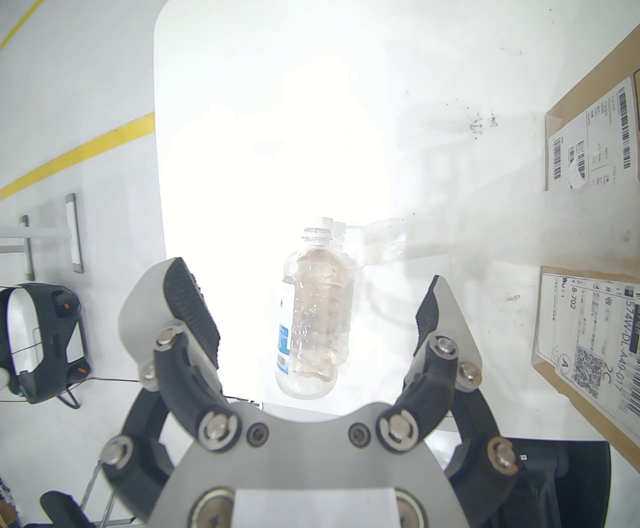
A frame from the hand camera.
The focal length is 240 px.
1. What's the depth to the table located at (299, 100)?
1: 268 mm 2: 403 mm
1
2. Would you say point (274, 144) lies more than 100 mm from where the camera is?
1: No 2: Yes
2
3. Given point (178, 31) and point (143, 34), return the one farther from the camera.
1: point (178, 31) 2: point (143, 34)
2
4. Looking at this photo, what's the depth of point (94, 325)?
1: 939 mm 2: 1383 mm 3: 637 mm 4: 2037 mm
2
5. need distance point (143, 34) to the table located at (299, 100)
1: 855 mm 2: 1547 mm
2
6. Need to know how much deeper point (226, 80) is than point (497, 370).
1: 65 mm 2: 45 mm 3: 92 mm 4: 32 mm
1
